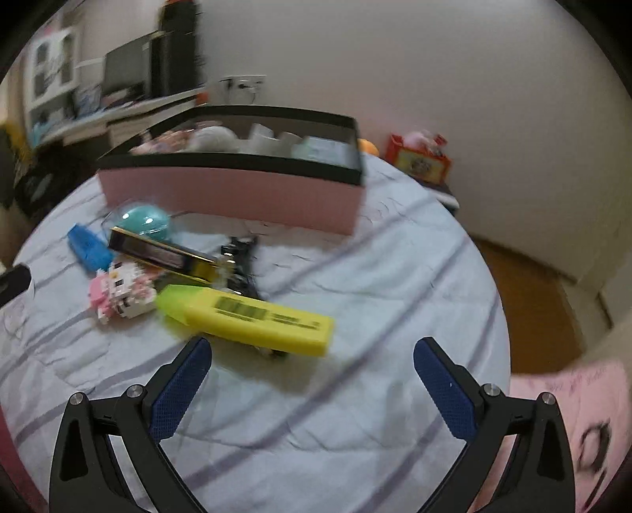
* **which farther the pink-and-white brick toy located at 119,292 vs the surface at 176,401:** the pink-and-white brick toy located at 119,292
* **closer one (the gold-and-black case located at 166,257, the yellow highlighter located at 253,318):** the yellow highlighter
* **depth at the red box located at 419,158:** 1028 mm
* **farther object (the teal ball located at 148,221 | the surface at 145,321):** the teal ball located at 148,221
